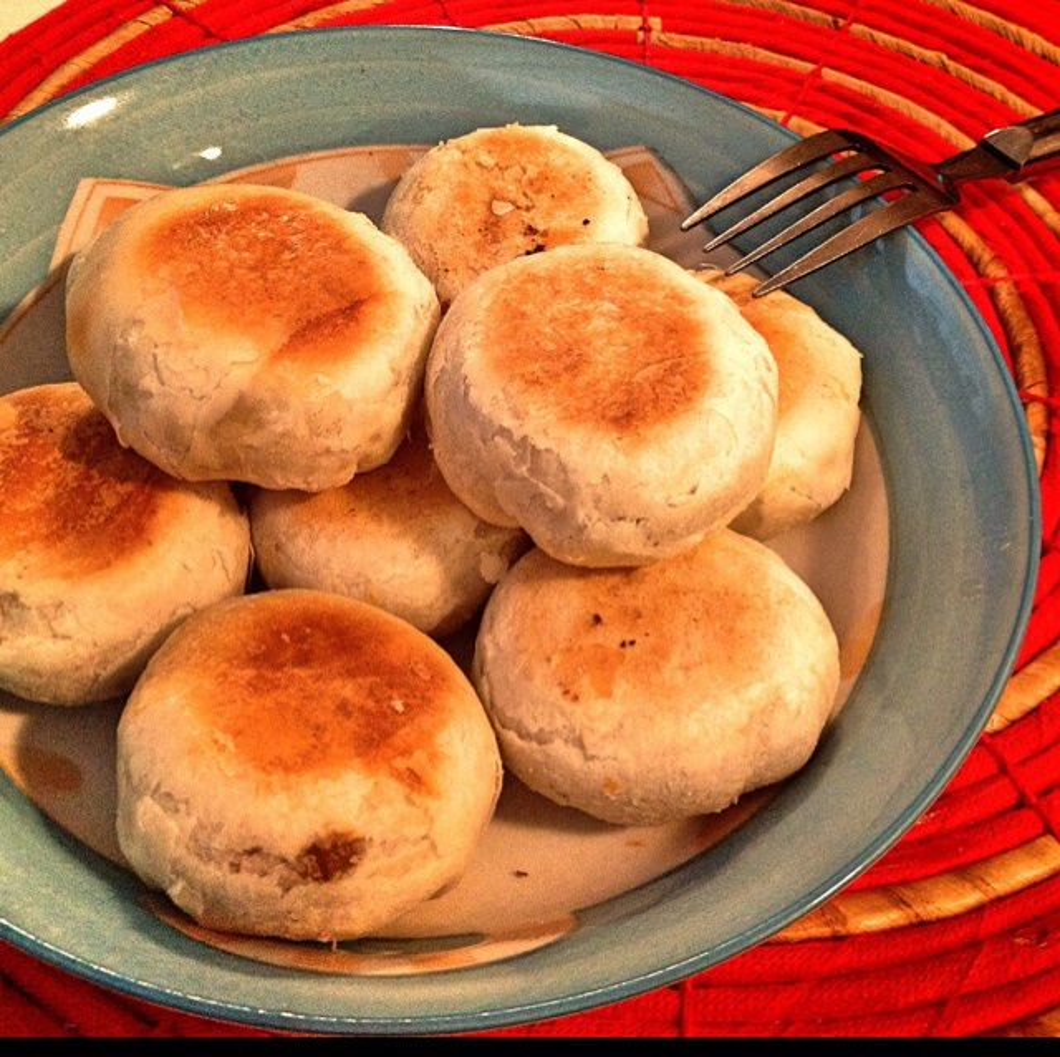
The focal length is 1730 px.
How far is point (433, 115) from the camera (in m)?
0.432
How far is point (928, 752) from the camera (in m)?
0.321
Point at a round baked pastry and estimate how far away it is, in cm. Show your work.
Pixel: (303, 769)
Opposite edges: (118, 776), (499, 759)
Span in the image = sqrt((499 - 118)^2 + (776 - 759)^2) = 381 px
Physical span ≈ 6.9 cm
Distance = focal length * physical span / span in the image = 1730 * 6.9 / 381 = 31.3 cm
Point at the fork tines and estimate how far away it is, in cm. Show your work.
Pixel: (823, 176)
Opposite edges: (684, 229), (926, 183)
Span in the image = sqrt((926 - 684)^2 + (229 - 183)^2) = 246 px
Physical span ≈ 5.8 cm
Distance = focal length * physical span / span in the image = 1730 * 5.8 / 246 = 40.8 cm
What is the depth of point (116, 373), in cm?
33.5
